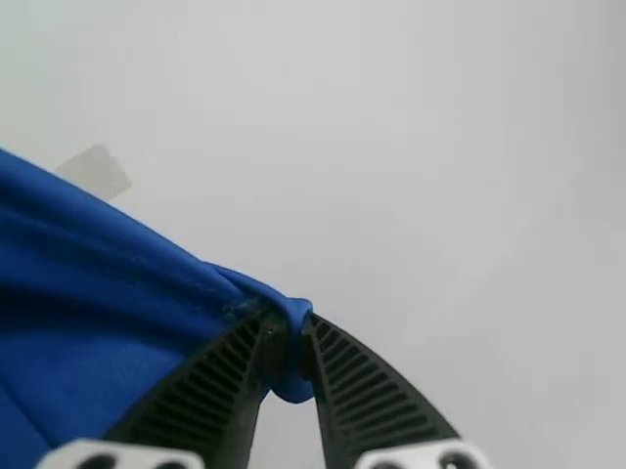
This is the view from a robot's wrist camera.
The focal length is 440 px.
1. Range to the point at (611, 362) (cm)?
Around 44.3 cm.
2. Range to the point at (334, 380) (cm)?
Around 9.8 cm.
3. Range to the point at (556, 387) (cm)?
Around 43.4 cm.
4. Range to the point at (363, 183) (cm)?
Around 40.8 cm.
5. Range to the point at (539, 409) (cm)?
Around 42.9 cm.
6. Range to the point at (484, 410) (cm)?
Around 42.3 cm.
